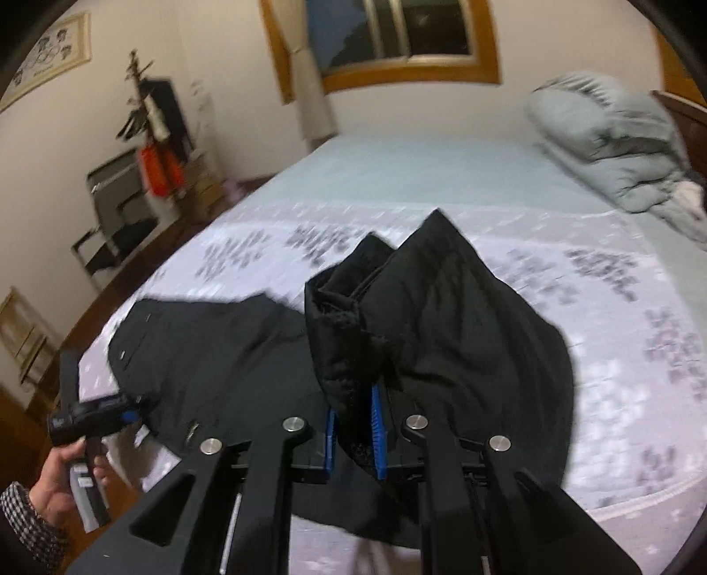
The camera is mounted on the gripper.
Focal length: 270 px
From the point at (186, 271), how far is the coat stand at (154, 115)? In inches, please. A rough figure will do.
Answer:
about 67 in
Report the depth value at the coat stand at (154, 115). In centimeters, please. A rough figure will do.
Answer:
about 118 cm
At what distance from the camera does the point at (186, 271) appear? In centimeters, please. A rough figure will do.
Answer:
about 58 cm
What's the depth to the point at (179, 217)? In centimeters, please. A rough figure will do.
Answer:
about 190 cm
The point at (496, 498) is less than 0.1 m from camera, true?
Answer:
yes
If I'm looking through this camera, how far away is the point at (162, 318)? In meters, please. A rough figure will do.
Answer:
about 0.40 m
